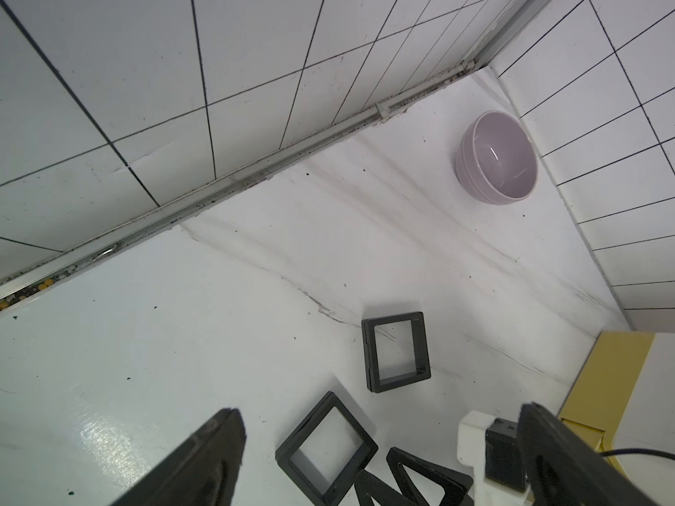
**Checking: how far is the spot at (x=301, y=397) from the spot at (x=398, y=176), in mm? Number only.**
259

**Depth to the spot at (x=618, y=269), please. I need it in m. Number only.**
0.478

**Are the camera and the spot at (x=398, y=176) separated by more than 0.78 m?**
no

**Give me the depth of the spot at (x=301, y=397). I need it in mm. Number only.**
289

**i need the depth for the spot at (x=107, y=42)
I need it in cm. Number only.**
14.5

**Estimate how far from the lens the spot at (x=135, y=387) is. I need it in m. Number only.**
0.253

